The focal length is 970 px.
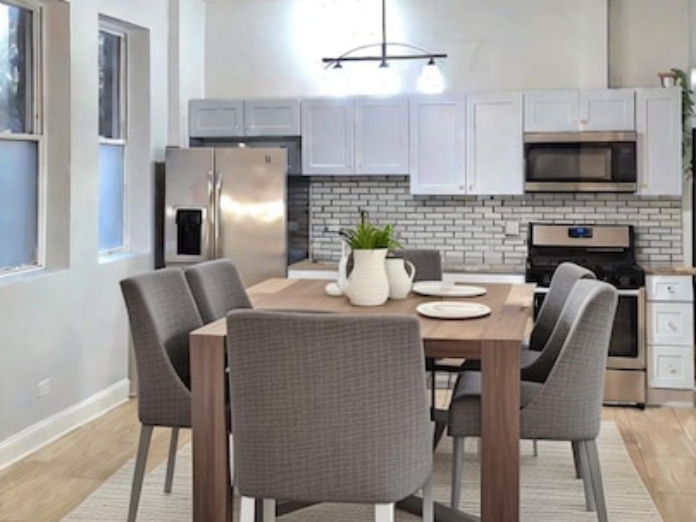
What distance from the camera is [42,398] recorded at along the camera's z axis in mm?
4961

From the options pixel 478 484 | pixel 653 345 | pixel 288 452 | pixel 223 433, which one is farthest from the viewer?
pixel 653 345

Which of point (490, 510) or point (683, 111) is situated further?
point (683, 111)

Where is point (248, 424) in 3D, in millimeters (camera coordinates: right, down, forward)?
(-286, 473, 2797)

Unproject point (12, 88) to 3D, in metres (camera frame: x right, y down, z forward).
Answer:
(-1.73, -0.89, 4.94)

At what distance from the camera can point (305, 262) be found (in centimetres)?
679

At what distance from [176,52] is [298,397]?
4312 mm

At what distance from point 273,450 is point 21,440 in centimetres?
242

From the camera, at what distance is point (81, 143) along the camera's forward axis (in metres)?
5.30

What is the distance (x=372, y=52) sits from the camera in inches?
271

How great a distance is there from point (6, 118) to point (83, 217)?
2.38 feet

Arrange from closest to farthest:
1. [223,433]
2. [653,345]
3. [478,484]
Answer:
1. [223,433]
2. [478,484]
3. [653,345]

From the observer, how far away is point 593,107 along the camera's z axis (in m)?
6.33

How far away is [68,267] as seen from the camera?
522cm

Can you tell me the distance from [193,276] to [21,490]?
123 centimetres

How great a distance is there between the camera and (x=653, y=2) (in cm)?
656

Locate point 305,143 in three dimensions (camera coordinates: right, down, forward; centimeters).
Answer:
(-29, -80, 664)

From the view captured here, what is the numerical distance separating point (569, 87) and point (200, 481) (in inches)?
172

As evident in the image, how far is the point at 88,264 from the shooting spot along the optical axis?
5.45 metres

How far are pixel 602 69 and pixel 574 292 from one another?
2.94 metres

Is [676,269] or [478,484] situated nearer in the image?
[478,484]

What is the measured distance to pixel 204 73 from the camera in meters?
7.05

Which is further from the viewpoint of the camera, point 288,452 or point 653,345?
point 653,345
